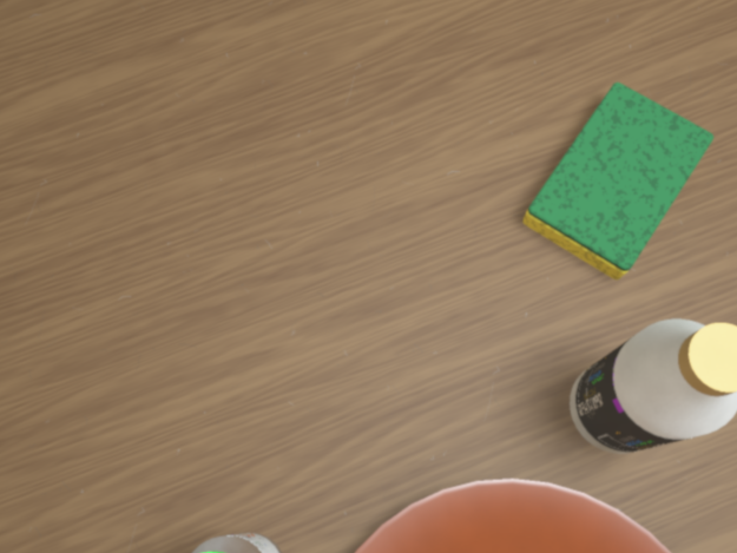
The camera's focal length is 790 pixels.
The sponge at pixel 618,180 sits 513 millimetres from the camera.
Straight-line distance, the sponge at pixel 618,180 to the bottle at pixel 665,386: 184 millimetres.
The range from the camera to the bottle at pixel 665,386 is 369 millimetres.
